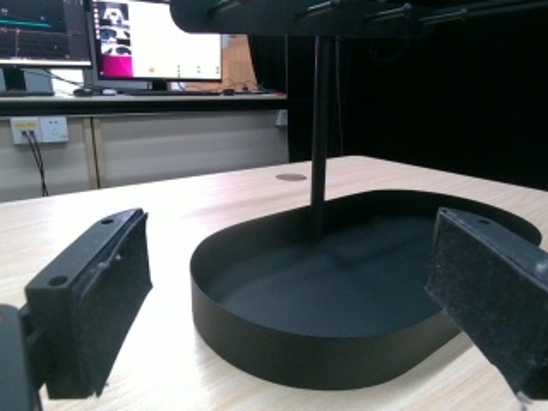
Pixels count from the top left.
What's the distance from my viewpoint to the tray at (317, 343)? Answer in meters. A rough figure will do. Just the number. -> 0.16
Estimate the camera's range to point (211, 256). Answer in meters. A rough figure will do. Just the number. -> 0.26
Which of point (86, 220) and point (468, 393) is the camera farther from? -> point (86, 220)
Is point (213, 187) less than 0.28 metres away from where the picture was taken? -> no
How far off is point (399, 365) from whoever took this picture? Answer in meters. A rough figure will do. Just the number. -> 0.18
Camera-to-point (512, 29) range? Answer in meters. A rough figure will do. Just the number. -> 0.92
